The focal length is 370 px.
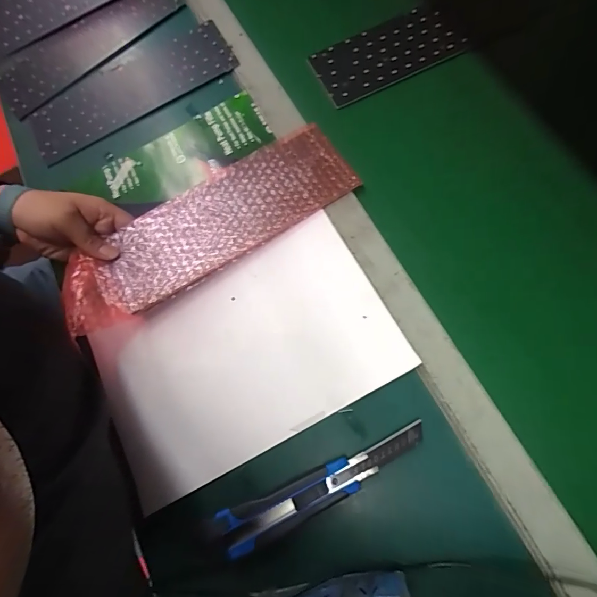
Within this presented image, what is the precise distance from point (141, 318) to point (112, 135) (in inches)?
10.24

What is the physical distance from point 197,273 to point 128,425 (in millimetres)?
167

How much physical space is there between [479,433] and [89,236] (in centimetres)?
42.5

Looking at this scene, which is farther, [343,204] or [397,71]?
[397,71]

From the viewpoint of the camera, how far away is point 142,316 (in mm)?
389

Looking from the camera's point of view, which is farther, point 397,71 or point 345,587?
point 397,71

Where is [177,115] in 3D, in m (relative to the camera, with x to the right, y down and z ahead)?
(-0.157, -0.238, 0.477)

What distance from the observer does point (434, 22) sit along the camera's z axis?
18.22 inches

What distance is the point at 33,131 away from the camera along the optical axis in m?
0.493

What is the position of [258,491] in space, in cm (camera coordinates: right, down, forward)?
(-3.6, 17.2, 32.5)

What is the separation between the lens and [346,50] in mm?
469

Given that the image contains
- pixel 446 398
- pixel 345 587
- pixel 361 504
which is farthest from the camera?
pixel 361 504

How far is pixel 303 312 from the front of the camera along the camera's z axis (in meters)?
0.382

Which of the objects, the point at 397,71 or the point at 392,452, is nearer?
the point at 392,452

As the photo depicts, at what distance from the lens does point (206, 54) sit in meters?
0.487

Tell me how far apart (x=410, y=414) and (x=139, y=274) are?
0.305 m

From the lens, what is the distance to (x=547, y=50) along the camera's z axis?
462 mm

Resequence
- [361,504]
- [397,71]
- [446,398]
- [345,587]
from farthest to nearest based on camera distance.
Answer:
[397,71] → [361,504] → [446,398] → [345,587]

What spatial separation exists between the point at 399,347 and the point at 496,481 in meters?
0.136

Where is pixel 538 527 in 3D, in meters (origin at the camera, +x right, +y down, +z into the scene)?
(0.196, 0.187, 0.298)

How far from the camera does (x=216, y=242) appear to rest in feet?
1.292

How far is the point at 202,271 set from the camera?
39.0 centimetres

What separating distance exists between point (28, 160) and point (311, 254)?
0.406 meters
